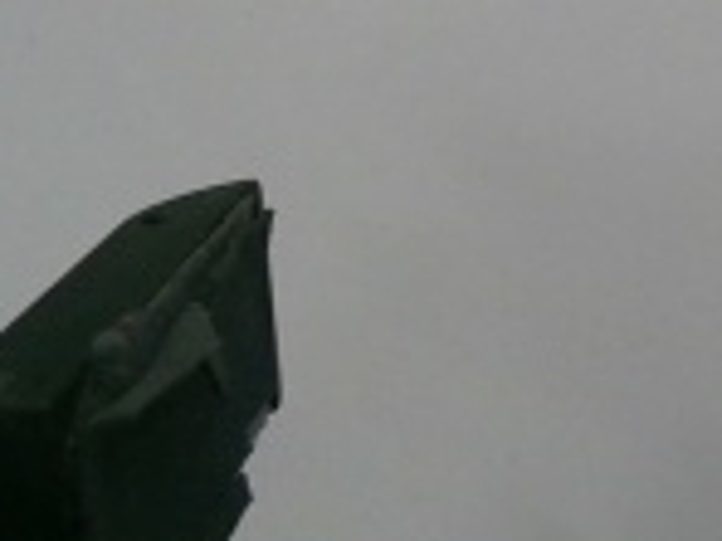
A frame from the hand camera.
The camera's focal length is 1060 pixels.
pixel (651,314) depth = 18.2 centimetres
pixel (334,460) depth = 17.6 centimetres
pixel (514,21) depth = 23.0 centimetres
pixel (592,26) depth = 22.6 centimetres
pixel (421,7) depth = 23.7 centimetres
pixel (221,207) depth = 9.3 centimetres
